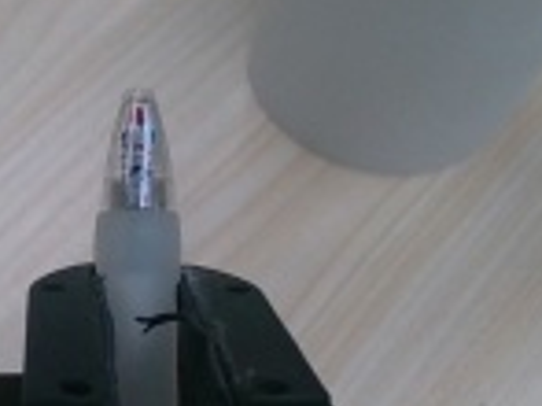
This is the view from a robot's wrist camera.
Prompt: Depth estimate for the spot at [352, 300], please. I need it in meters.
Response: 0.23 meters.

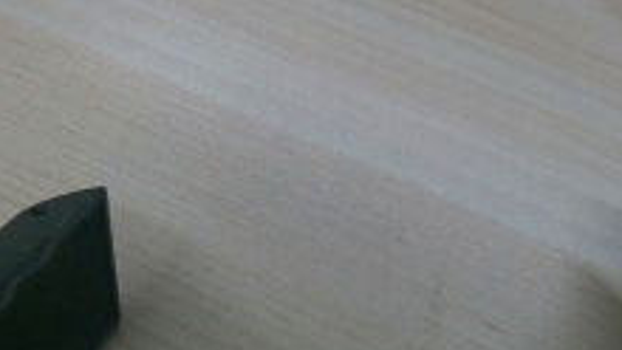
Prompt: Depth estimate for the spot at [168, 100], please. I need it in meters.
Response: 0.12 meters.

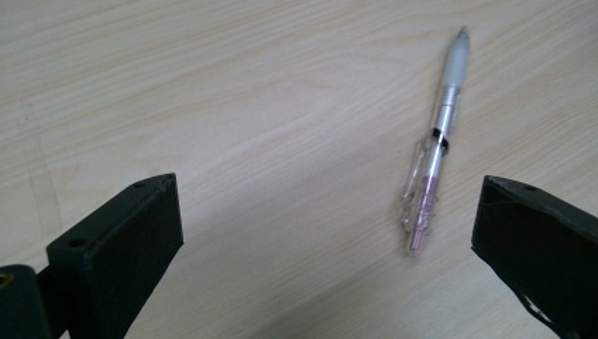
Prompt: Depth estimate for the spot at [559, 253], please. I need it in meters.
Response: 0.06 meters.

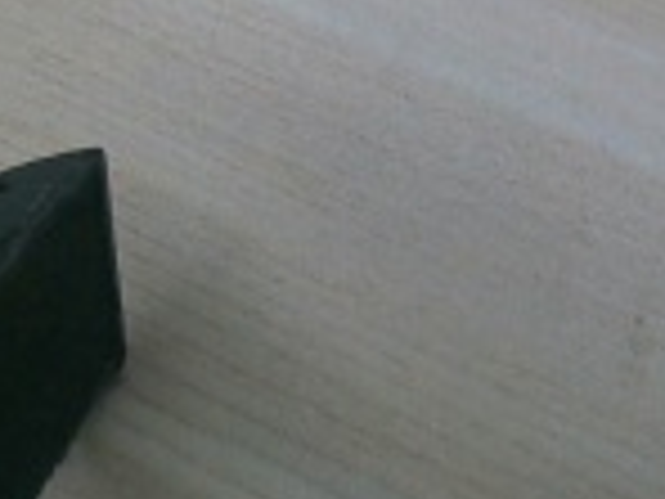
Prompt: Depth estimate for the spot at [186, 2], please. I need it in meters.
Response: 0.12 meters.

